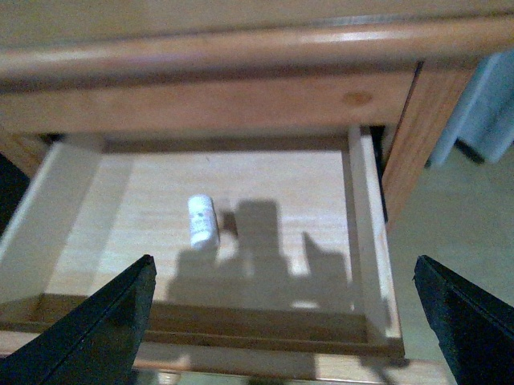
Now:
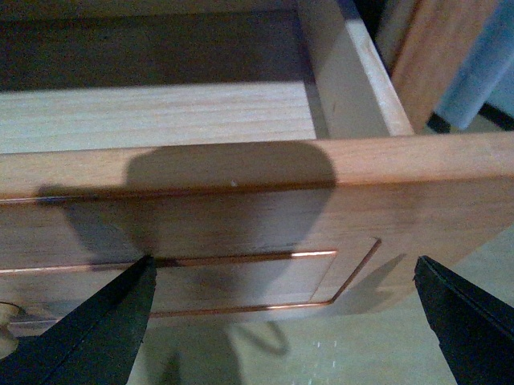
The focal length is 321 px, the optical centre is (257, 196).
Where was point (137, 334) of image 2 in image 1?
on the gripper
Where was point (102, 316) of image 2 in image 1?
on the gripper
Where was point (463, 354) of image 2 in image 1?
on the gripper
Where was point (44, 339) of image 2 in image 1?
on the gripper
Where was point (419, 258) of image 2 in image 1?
on the gripper
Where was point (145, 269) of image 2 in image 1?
on the gripper
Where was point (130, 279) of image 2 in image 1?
on the gripper
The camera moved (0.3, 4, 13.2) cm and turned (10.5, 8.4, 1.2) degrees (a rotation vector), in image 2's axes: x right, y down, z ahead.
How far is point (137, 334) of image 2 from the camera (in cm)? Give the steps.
Same point in image 1: it moves with the camera, so can't triangulate
Estimated depth ≈ 8.8 cm
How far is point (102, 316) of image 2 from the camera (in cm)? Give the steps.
Same point in image 1: it moves with the camera, so can't triangulate
Estimated depth ≈ 7.3 cm
